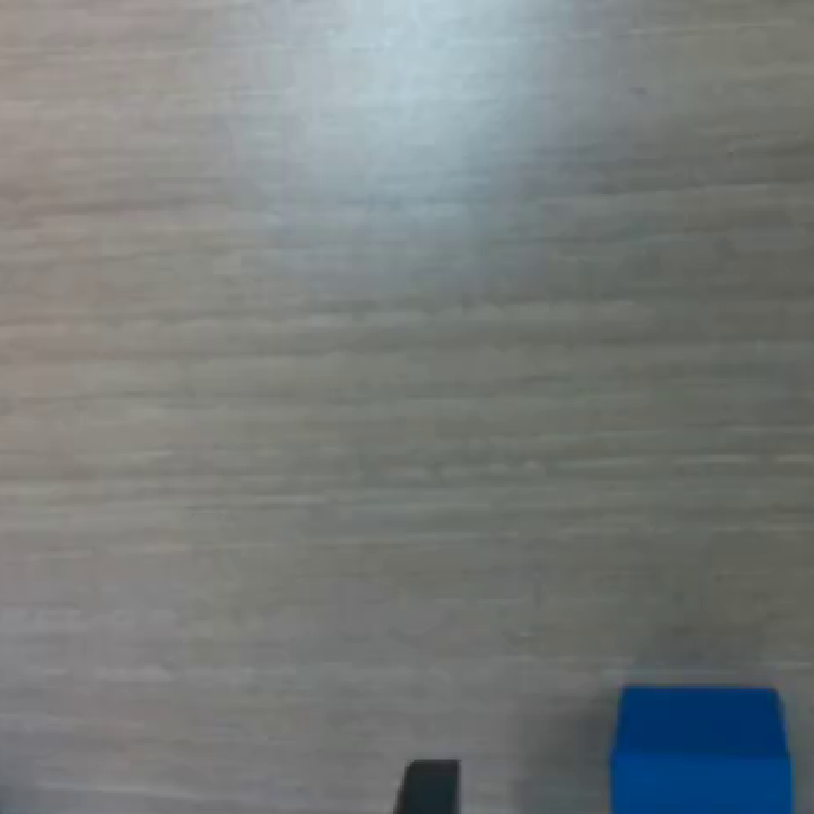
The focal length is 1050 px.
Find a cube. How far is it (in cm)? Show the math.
Location: (700, 759)
Opposite edges: (610, 758), (790, 758)
Size in pixels = 790 - 610 = 180 px
Real size ≈ 2.5 cm
Depth = focal length * real size / size in pixels = 1050 * 2.5 / 180 = 14.6 cm
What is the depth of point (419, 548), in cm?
17.8
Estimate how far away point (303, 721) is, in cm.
18.5
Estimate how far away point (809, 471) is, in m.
0.168
